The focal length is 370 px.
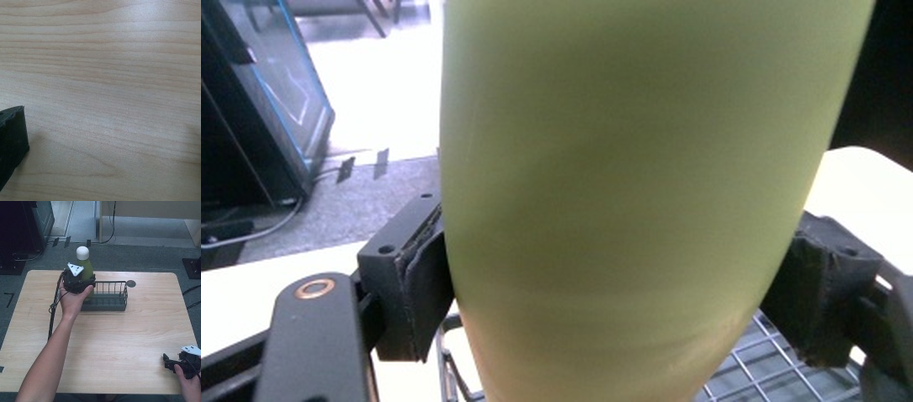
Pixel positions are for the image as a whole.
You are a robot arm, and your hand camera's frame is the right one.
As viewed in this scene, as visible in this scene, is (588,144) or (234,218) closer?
(588,144)

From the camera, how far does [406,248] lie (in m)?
0.073

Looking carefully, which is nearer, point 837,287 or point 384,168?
point 837,287

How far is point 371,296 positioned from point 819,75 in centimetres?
8.2

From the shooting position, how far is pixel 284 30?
4.475ft

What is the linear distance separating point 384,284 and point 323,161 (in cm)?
172.8

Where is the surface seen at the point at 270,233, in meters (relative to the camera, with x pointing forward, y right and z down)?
(1.199, -0.951, 0.107)

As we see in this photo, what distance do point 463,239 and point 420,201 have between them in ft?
0.108

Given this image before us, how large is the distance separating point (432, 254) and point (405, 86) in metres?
2.238

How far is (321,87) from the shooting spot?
159.8cm

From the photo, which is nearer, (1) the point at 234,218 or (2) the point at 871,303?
(2) the point at 871,303

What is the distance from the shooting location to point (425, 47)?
2.504m

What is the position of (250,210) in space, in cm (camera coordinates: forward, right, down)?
(125.1, -106.1, 3.1)

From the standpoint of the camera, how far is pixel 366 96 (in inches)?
76.76

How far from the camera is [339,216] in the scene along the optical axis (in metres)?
1.271

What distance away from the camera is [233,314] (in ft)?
0.912

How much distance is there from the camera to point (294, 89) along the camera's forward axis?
1375 mm
